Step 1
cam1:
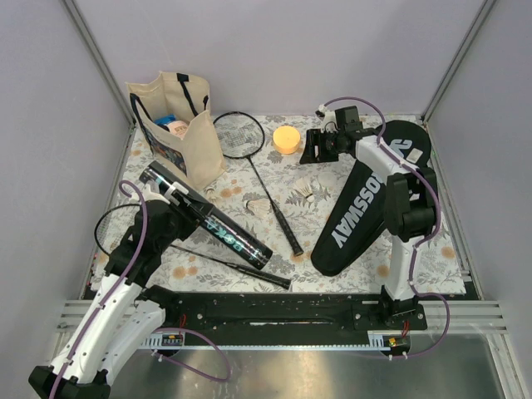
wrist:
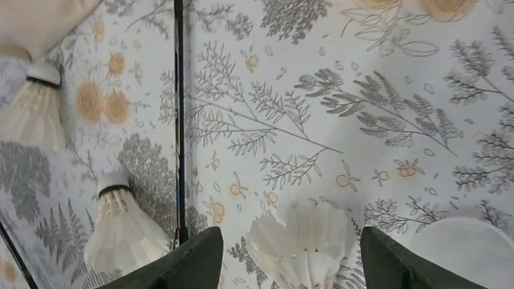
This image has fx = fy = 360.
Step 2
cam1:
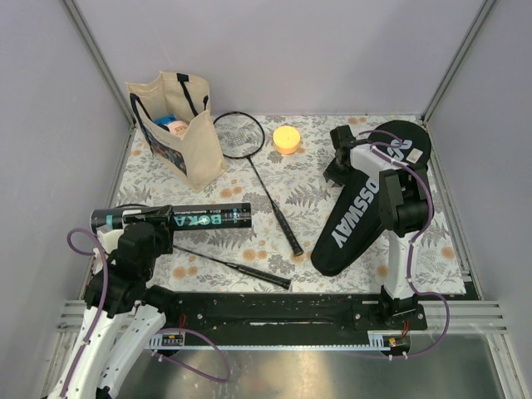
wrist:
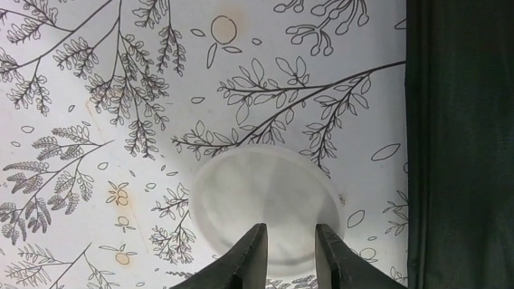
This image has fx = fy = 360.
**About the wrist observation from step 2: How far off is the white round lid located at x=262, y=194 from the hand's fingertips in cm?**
about 2.0 centimeters

